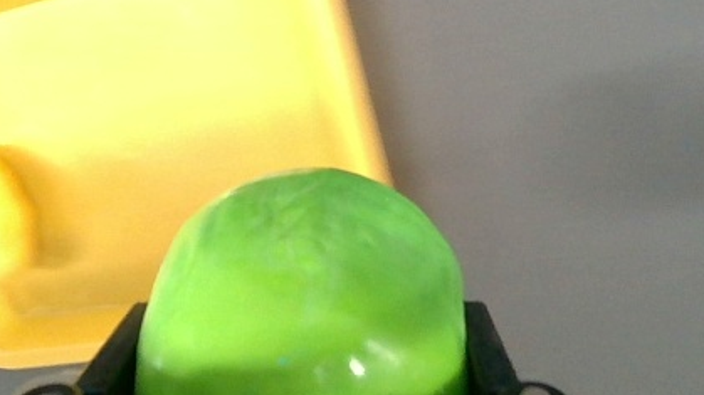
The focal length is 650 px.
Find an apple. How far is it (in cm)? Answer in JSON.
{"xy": [301, 350], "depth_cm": 11.0}
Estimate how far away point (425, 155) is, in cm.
37.7
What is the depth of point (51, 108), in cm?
40.2
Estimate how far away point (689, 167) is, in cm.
35.4
